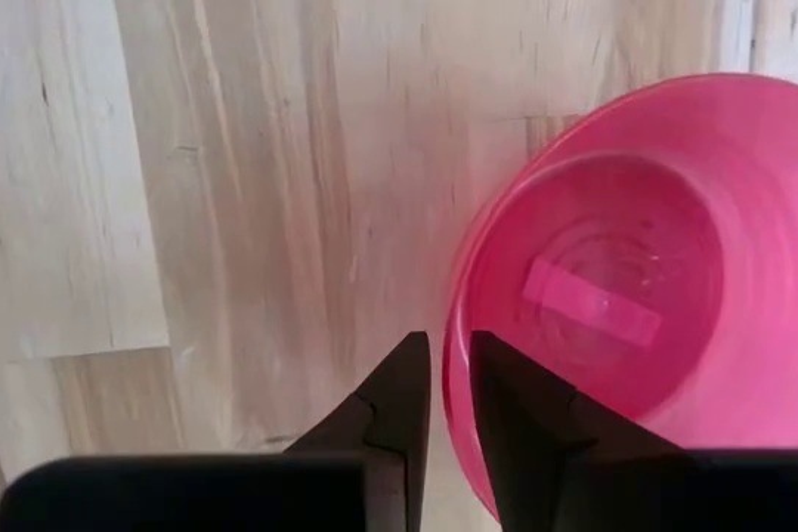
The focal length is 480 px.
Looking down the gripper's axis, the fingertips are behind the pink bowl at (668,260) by 40 millimeters.
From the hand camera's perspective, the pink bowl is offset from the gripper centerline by 7 millimeters up.
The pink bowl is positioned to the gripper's right.
